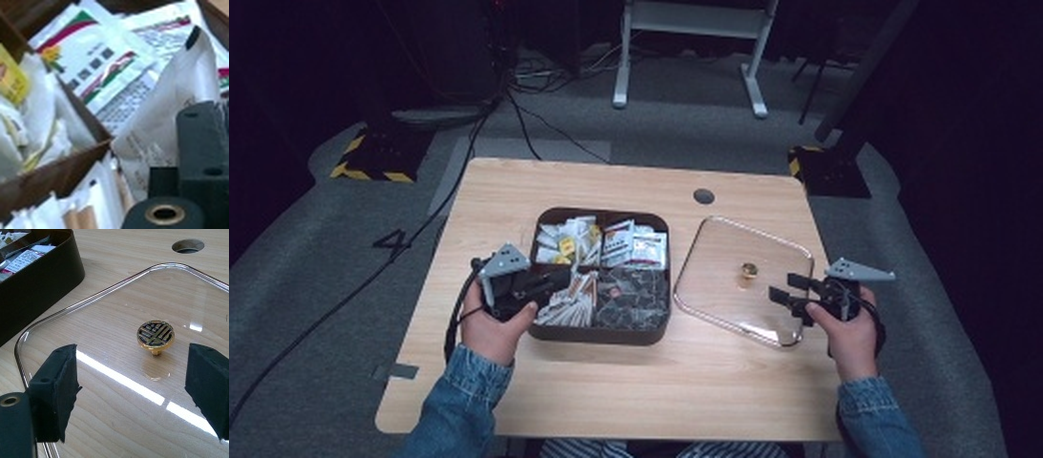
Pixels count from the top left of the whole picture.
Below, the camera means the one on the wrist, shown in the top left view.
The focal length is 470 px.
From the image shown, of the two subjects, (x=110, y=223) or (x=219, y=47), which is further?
(x=219, y=47)

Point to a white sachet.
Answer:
(167, 99)

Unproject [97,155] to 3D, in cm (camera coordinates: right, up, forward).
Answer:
(-0.7, -1.9, 22.0)

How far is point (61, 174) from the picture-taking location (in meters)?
0.21

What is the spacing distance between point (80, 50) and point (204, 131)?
0.655 feet

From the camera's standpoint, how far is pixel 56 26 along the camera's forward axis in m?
0.31

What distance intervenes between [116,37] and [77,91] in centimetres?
4.1

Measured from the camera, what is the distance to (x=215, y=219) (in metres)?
0.08

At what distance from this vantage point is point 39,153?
0.22 metres

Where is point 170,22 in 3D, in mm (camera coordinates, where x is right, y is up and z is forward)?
(38, 61, 316)

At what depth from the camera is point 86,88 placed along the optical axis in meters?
0.28

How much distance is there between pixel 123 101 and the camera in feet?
0.88

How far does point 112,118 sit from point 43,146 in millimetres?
54

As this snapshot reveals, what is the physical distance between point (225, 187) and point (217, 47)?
23.9cm

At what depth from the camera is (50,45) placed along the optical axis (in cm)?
30.4

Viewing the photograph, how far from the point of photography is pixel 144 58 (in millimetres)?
279
